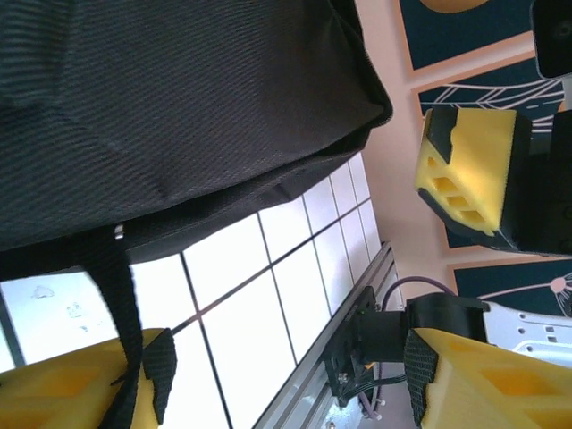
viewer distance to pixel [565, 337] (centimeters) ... 36
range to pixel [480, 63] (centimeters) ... 61
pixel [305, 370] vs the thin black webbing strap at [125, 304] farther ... pixel [305, 370]
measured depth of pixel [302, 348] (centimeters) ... 34
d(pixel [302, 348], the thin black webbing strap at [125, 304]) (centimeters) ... 30
